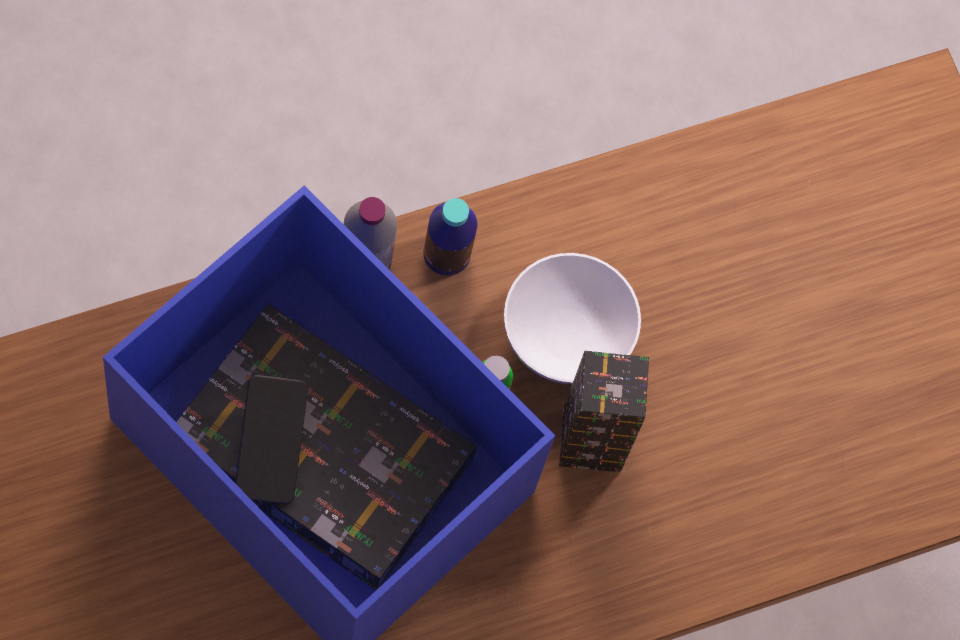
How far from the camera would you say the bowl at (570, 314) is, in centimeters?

roughly 342 centimeters

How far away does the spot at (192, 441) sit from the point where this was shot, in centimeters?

roughly 311 centimeters

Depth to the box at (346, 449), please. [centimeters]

roughly 329 centimeters

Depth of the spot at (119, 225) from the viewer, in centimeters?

roughly 435 centimeters

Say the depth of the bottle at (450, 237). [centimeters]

roughly 333 centimeters

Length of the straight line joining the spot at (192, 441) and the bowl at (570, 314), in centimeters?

roughly 54 centimeters

